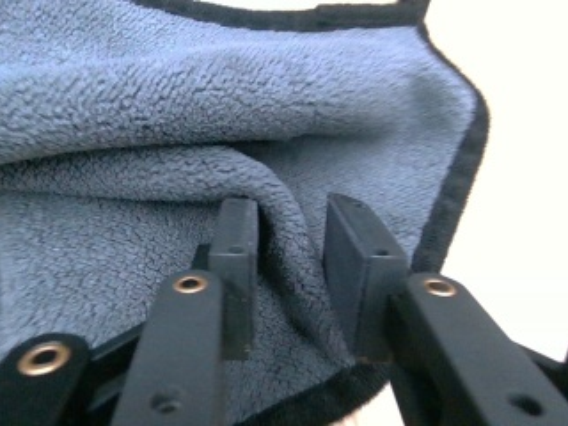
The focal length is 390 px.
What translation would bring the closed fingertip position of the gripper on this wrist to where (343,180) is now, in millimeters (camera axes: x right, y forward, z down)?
(19, 27, -18)

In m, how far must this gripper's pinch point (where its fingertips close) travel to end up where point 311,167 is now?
0.039

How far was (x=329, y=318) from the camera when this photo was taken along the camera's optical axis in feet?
0.358

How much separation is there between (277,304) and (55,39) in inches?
5.07

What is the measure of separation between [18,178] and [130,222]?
0.033 meters

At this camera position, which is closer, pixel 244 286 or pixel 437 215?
pixel 244 286

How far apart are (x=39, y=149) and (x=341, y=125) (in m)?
0.085

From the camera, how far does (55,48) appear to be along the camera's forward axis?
0.140 meters

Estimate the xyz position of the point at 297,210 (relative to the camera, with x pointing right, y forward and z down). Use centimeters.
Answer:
(0.4, 11.2, -0.1)

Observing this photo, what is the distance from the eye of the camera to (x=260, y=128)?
0.109 metres

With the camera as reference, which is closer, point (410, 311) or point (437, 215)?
point (410, 311)

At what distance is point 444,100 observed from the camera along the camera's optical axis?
0.151 meters

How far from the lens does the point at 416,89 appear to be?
0.146m

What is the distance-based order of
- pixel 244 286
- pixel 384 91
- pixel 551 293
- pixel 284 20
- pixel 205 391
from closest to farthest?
pixel 205 391
pixel 244 286
pixel 384 91
pixel 551 293
pixel 284 20

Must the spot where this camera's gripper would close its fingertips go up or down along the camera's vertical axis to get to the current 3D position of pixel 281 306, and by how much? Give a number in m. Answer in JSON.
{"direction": "down", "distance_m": 0.024}

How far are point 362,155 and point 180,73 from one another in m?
0.073

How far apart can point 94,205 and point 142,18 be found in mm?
84

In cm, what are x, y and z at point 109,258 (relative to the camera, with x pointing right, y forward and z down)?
(-5.3, 11.3, 1.4)

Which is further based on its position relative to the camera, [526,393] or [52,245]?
[52,245]

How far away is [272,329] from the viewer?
122 mm

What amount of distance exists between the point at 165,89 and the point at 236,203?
1.32 inches

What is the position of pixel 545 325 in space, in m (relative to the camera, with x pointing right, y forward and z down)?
(0.094, 0.144, 0.041)

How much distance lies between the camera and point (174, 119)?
0.315 ft

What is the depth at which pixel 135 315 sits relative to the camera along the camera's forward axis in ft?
0.360

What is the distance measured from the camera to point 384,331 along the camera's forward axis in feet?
0.257

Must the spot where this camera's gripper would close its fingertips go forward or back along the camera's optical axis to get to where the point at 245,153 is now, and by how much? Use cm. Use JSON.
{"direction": "forward", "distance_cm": 2.6}

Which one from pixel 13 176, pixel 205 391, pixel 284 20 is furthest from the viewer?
pixel 284 20
